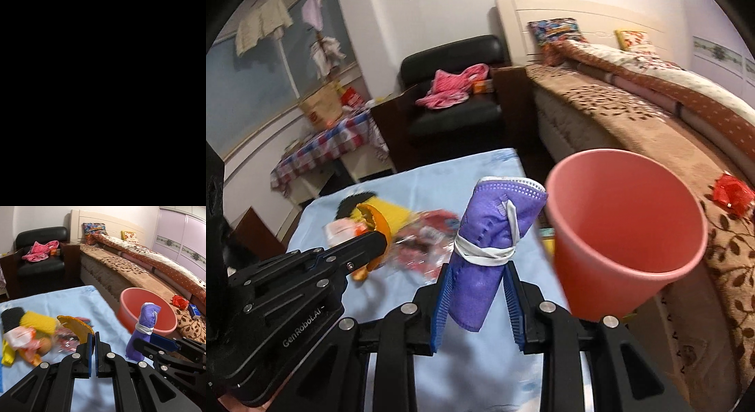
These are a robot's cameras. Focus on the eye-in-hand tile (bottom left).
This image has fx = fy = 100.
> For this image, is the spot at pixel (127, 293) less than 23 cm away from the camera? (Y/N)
N
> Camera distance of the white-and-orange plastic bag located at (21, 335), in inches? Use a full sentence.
The camera is separated from the white-and-orange plastic bag located at (21, 335) by 5.2 in.
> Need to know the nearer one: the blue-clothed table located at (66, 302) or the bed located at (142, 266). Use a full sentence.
Checking the blue-clothed table located at (66, 302) against the bed located at (142, 266), the one with less depth is the blue-clothed table.
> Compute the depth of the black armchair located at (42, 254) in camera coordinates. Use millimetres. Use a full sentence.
The depth of the black armchair located at (42, 254) is 934 mm.
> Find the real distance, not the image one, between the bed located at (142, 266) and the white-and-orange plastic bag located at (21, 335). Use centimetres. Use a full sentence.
The white-and-orange plastic bag located at (21, 335) lies at a distance from the bed located at (142, 266) of about 84.5 cm.
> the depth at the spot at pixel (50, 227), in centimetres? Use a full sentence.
Relative to the camera, the spot at pixel (50, 227) sits at a depth of 101.2 cm.
